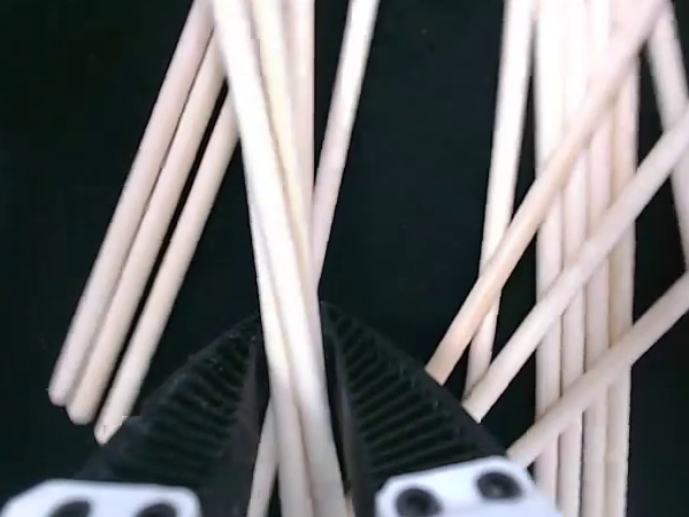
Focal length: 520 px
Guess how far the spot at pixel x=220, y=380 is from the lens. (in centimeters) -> 10.2 centimeters
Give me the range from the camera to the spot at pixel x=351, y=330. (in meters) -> 0.119 meters
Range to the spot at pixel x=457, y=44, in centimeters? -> 11.9 centimeters
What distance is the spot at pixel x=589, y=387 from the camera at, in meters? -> 0.134 meters
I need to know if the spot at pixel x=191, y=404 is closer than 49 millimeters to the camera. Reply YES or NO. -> NO
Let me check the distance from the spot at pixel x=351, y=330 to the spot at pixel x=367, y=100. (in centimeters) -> 5.3 centimeters
